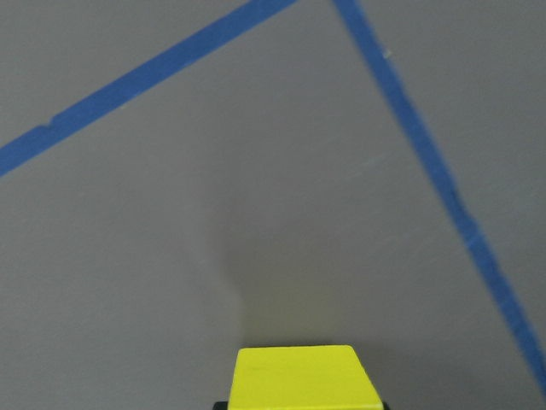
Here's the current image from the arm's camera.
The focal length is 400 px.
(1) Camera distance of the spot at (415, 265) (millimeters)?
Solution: 187
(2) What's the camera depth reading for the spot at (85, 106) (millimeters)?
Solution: 168
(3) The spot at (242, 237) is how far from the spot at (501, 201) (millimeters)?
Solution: 124
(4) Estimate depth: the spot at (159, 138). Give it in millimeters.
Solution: 172
